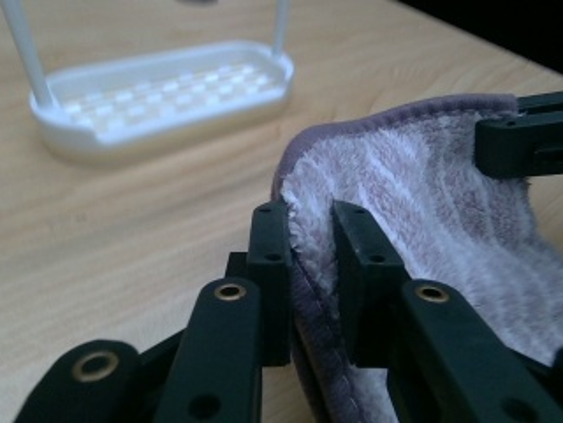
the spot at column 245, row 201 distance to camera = 0.204 meters.
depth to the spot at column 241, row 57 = 0.289 meters.
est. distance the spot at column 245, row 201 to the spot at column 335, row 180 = 0.094 meters.
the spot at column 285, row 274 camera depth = 0.077 meters.
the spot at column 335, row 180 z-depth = 0.117 meters.
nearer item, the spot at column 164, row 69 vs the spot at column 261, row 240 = The spot at column 261, row 240.
